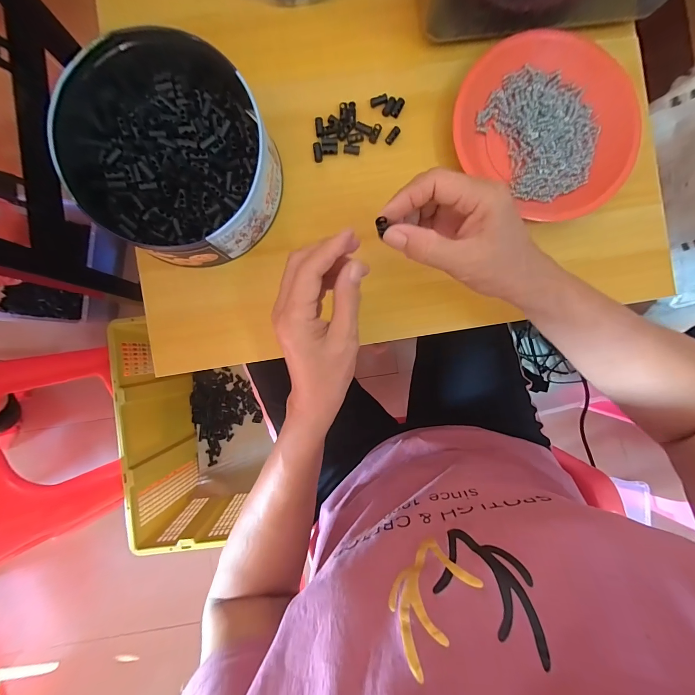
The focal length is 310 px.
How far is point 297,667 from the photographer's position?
176mm

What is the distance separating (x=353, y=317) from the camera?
24.3 centimetres

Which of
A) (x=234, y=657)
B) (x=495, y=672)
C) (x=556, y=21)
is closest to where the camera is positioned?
(x=495, y=672)

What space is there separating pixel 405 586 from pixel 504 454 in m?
0.248

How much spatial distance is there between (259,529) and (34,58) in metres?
0.619

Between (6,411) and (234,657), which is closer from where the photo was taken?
(234,657)

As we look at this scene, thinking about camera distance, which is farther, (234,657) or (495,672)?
(234,657)

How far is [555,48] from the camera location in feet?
1.095

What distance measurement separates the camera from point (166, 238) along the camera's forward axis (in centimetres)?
32.7

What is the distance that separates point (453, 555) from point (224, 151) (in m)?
0.401

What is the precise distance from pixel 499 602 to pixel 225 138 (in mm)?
433

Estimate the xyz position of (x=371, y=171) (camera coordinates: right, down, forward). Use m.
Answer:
(0.027, -0.201, 0.358)

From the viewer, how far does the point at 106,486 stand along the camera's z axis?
2.159 feet

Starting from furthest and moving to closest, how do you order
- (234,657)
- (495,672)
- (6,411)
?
1. (6,411)
2. (234,657)
3. (495,672)

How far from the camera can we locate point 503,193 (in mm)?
209

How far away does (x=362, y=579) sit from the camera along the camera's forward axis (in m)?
0.201

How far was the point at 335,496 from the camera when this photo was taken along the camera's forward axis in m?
0.406

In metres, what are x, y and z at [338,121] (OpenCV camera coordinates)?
(-0.010, -0.248, 0.345)

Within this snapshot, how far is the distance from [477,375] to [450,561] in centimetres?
33.2

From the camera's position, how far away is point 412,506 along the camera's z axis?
257 mm

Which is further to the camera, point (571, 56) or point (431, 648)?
point (571, 56)

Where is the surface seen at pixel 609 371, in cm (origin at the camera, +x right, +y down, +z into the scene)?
(23.1, 2.1, 27.7)

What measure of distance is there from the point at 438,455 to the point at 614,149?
38.9 cm
